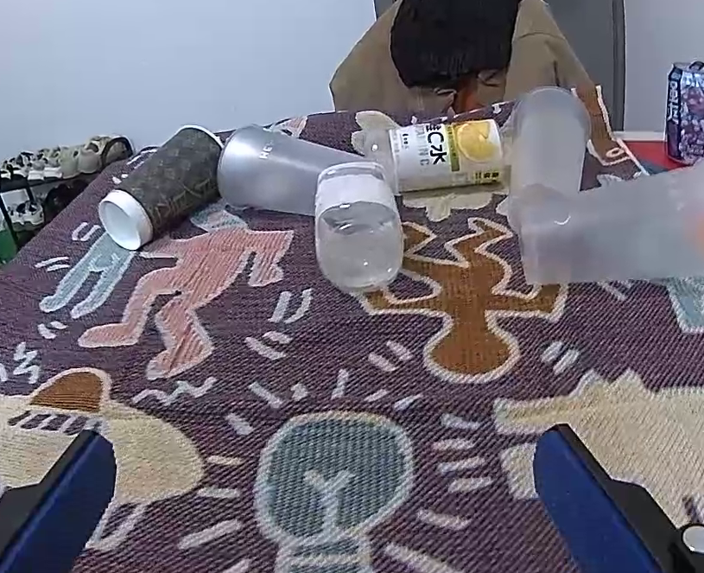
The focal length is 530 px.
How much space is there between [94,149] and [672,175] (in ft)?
6.384

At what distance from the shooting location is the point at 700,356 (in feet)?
0.912

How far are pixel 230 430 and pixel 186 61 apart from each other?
1838mm

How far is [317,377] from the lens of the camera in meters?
0.321

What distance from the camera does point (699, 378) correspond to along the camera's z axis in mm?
265

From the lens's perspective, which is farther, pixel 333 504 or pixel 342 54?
pixel 342 54

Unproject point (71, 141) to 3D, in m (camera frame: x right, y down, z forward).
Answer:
(-1.193, -0.620, 1.977)

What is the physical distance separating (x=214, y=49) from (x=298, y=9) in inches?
13.62

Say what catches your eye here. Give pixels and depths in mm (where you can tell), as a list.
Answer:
- patterned cloth [375, 378]: 314 mm
- brown monogram-printed cup [161, 196]: 491 mm
- large frosted cup [625, 224]: 329 mm
- clear cup [359, 226]
- frosted translucent cup [275, 181]: 484 mm

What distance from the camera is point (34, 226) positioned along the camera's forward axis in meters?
1.955

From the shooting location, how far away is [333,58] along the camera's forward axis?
1.761 m

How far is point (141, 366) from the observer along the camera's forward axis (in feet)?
1.129

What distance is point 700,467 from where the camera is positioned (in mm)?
216

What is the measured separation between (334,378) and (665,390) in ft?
0.652

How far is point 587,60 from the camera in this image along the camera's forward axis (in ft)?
5.480

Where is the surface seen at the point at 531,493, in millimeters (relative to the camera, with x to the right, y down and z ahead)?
(87, 99, 231)

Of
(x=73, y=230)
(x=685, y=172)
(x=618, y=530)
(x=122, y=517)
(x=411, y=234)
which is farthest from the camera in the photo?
(x=73, y=230)

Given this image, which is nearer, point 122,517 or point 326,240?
point 122,517
